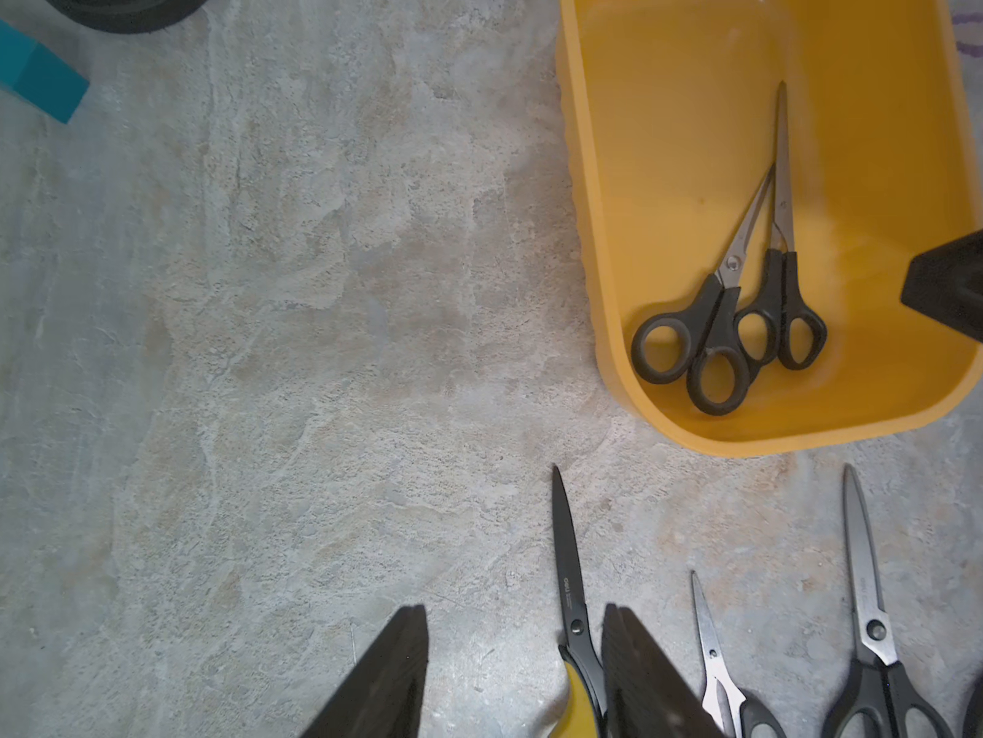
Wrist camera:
What's the along-axis gap between the gripper tips and the teal block?
=> 176 mm
would 25 mm of forward travel leave the gripper short of the slim scissors at pixel column 732, row 705
=> yep
which direction should the robot hand go, and how much, to face the teal block straight on
=> 229 mm to the left and 118 mm up
Give the horizontal offset in the image from the fingertips to the slim scissors at pixel column 732, row 705.
=> 110 mm to the right
